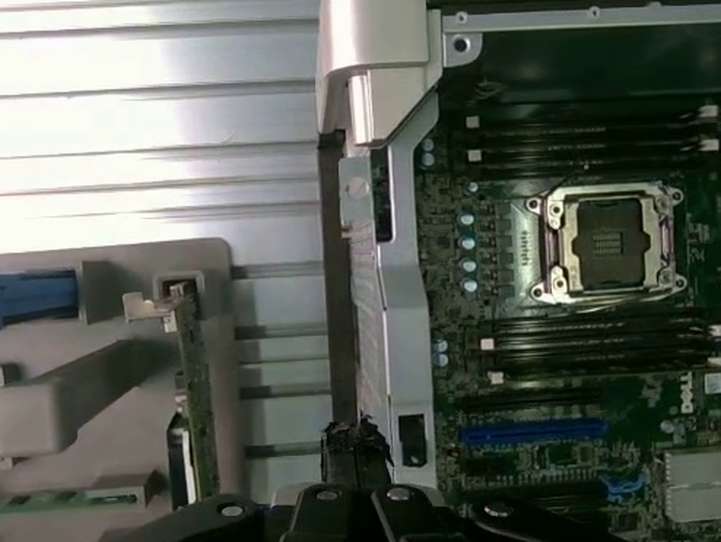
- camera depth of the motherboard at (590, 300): 37 cm
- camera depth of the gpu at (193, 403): 29 cm
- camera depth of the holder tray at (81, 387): 25 cm
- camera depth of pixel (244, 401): 38 cm
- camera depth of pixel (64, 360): 36 cm
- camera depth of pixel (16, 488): 36 cm
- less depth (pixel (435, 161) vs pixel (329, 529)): Pixel (329, 529)
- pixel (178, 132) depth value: 37 cm
